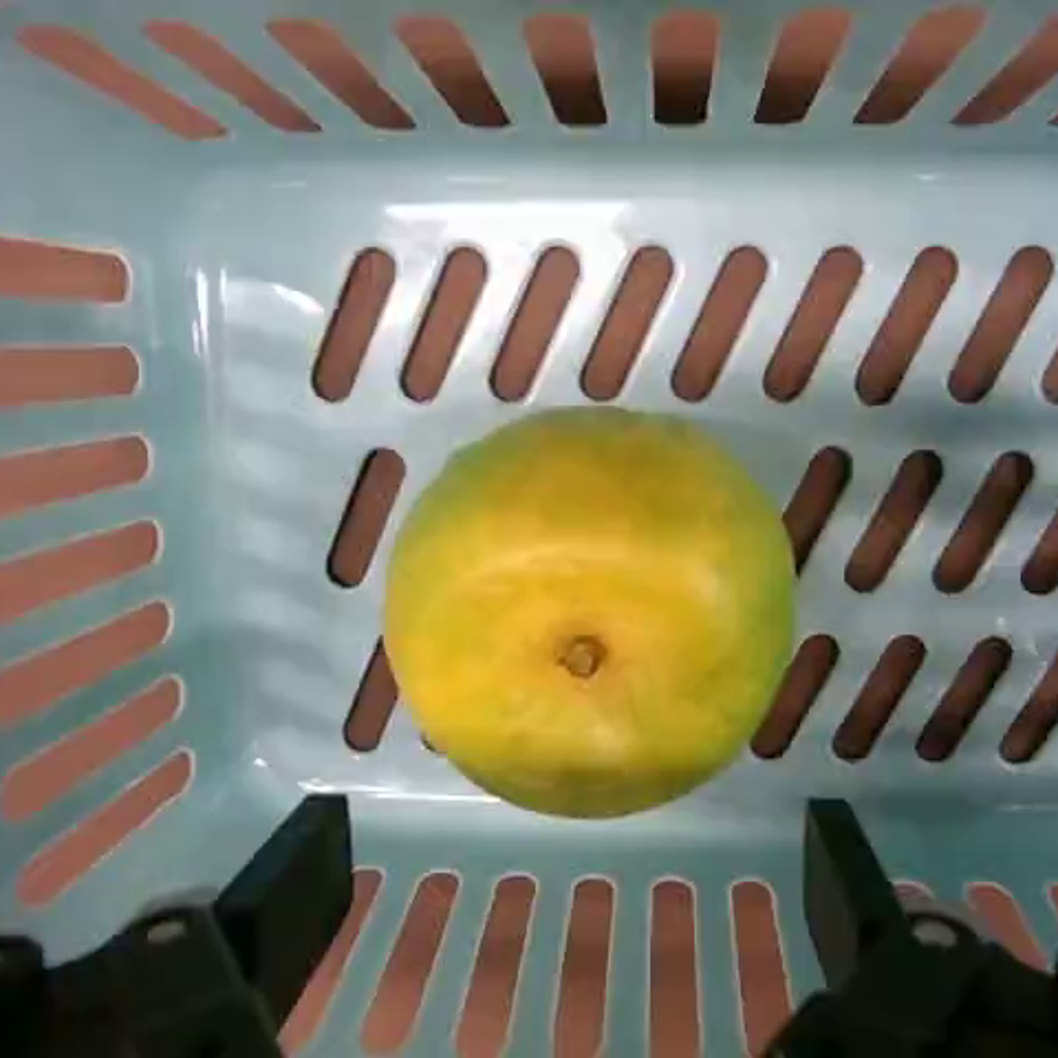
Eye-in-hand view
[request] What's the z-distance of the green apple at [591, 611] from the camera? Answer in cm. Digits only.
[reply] 14.6
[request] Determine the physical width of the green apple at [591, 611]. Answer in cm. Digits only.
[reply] 7.7
